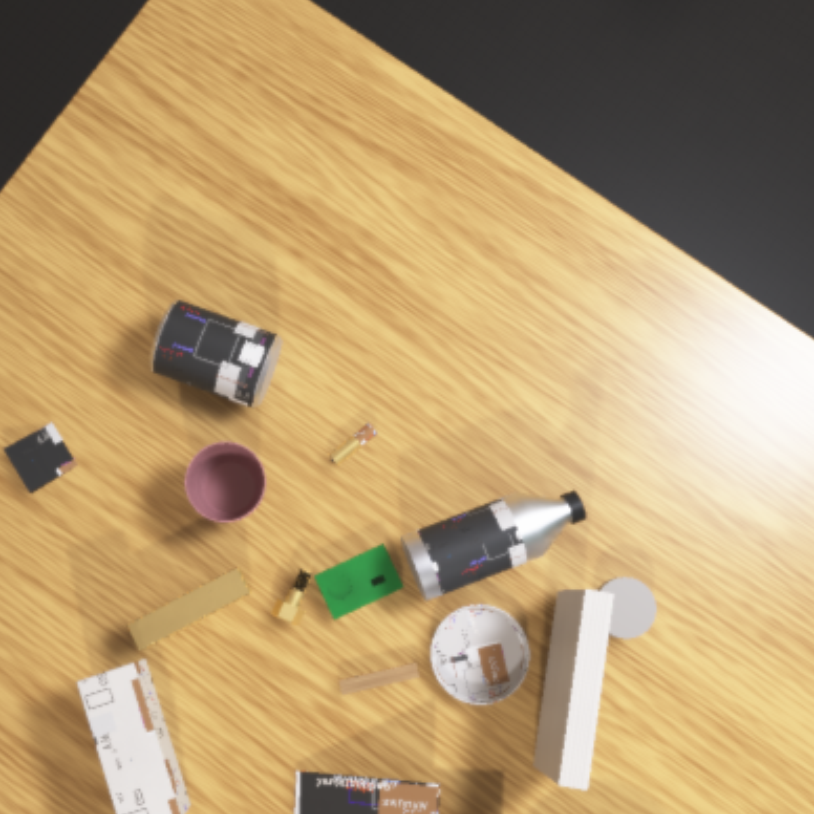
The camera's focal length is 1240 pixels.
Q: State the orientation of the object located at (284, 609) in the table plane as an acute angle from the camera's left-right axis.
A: 66°
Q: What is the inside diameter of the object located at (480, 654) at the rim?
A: 9 cm
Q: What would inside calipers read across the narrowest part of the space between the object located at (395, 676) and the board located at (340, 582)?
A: 6 cm
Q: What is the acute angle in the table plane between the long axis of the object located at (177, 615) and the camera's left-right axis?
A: 28°
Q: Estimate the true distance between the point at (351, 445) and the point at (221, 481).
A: 13 cm
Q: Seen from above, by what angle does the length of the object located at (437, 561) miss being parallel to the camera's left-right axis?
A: 21°
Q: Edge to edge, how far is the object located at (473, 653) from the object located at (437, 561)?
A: 2 cm
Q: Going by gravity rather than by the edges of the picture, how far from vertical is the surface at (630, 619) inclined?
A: 90°
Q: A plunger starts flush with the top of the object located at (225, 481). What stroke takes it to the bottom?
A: 6 cm
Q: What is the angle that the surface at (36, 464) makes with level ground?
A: 14°
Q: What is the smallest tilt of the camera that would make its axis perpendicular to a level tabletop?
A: 10°
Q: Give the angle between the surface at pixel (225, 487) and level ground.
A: 0°
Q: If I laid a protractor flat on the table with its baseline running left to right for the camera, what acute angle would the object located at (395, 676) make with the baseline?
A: 13°
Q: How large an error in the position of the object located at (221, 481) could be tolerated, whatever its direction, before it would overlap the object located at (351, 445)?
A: 7 cm
